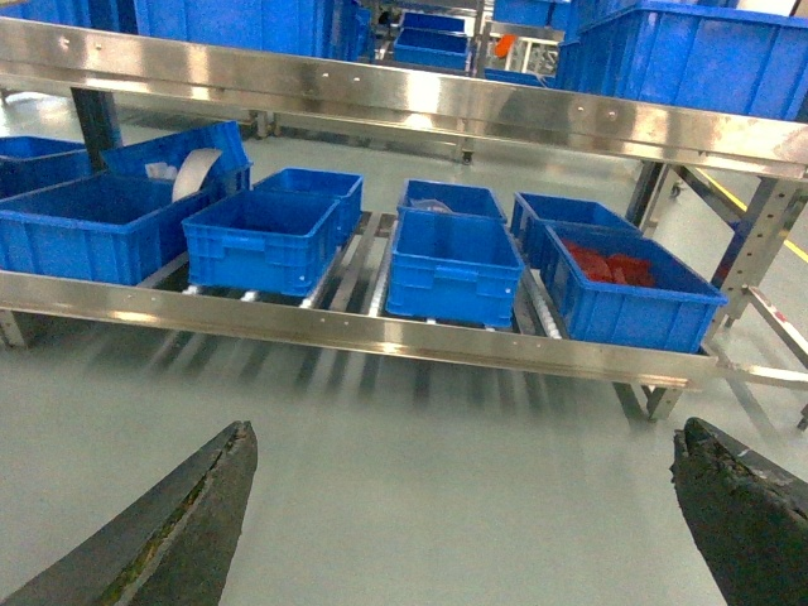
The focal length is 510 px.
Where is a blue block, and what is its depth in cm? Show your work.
Location: (456, 270)
Edges: (392, 261), (520, 275)
Size in pixels = sqrt((520 - 392)**2 + (275 - 261)**2) = 129 px
Physical size ~ 30.9 cm
Depth = focal length * physical size / size in pixels = 510 * 30.9 / 129 = 122.2 cm
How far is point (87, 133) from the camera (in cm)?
178.2
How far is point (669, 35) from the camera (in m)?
0.880
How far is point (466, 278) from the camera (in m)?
1.220
